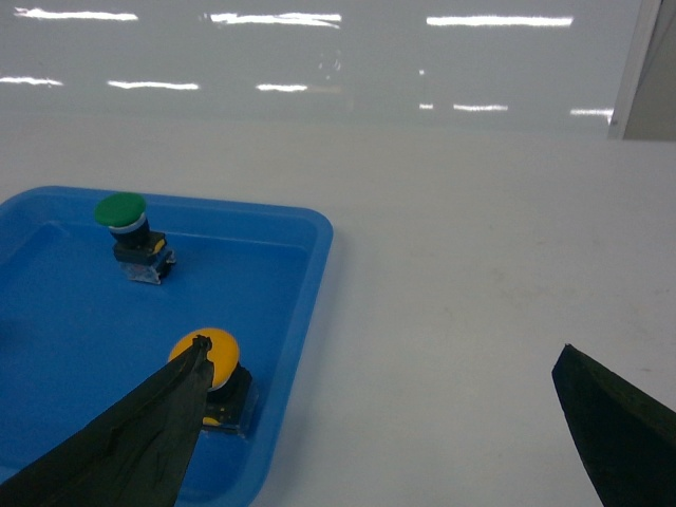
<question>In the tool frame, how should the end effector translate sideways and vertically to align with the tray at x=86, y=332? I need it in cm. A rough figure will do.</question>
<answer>22 cm left and 15 cm down</answer>
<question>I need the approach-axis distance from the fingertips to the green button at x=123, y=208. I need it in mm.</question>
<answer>223 mm</answer>
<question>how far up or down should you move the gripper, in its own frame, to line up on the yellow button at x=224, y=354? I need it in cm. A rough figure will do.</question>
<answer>9 cm down</answer>
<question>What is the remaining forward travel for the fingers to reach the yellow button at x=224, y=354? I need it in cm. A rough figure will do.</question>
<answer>10 cm</answer>
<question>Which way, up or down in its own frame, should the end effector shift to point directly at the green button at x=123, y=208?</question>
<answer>Down</answer>
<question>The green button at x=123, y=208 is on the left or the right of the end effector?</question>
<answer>Left</answer>
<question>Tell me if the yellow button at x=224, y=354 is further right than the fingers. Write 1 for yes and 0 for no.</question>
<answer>0</answer>
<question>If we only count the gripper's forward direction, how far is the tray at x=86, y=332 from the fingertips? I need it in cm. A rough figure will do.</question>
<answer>19 cm</answer>
